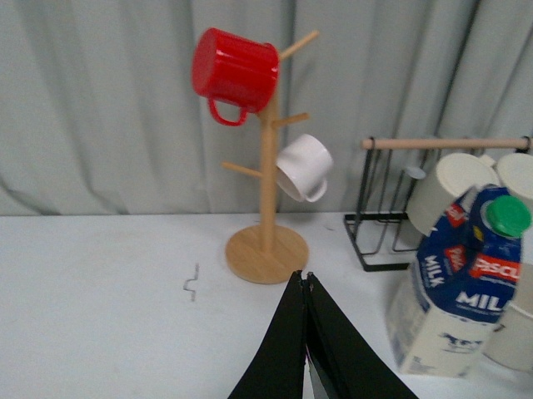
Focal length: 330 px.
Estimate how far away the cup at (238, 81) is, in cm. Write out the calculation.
Actual size ≈ 8.9 cm
Endpoints: (191, 68), (273, 91)
Apparent size = √((273 − 191)² + (91 − 68)²) = 85 px
Distance from the camera = focal length × actual size ÷ apparent size = 330 × 8.9 ÷ 85 = 34.6 cm
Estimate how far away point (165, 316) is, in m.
0.413
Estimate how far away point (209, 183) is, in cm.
53.9
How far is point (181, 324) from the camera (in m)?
0.403
